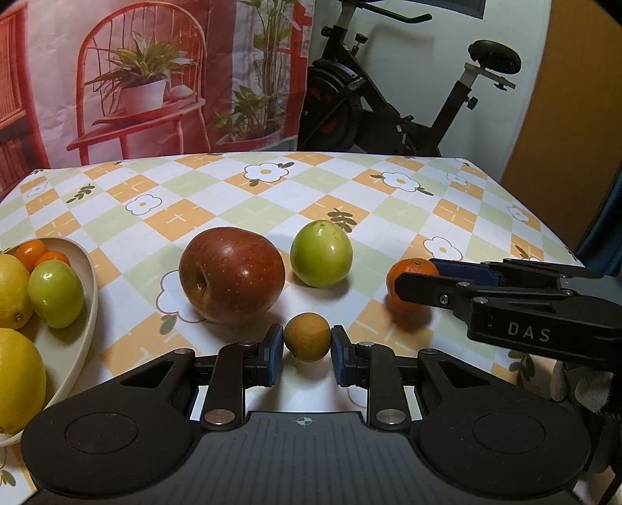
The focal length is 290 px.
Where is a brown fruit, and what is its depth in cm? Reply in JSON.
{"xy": [232, 270], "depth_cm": 15.3}
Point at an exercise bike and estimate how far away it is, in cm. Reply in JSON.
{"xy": [335, 121], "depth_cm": 119.0}
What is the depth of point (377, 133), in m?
1.140
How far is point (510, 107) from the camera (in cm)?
89.4
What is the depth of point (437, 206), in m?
0.332
